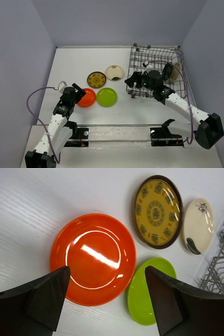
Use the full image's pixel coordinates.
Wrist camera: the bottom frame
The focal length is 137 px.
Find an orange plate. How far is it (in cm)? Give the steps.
Location: (92, 259)
Edges: (71, 221), (116, 297)
Size in the image = √((116 - 71)² + (297 - 221)²) = 88 px
Actual size ≈ 14.8 cm
Distance from the camera = focal length × actual size / size in the image = 137 × 14.8 / 88 = 23.0 cm
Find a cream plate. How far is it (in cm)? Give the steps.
Location: (199, 225)
Edges: (193, 253), (203, 199)
Size in the image = √((203 - 193)² + (253 - 199)²) = 55 px
Actual size ≈ 14.9 cm
Distance from the camera = focal length × actual size / size in the image = 137 × 14.9 / 55 = 37.1 cm
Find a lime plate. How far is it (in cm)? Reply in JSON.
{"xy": [139, 294], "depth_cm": 28.5}
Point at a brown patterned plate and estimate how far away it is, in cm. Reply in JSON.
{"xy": [157, 211], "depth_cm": 29.5}
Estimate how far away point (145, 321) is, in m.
0.296
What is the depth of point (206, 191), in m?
0.394
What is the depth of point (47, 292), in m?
0.101
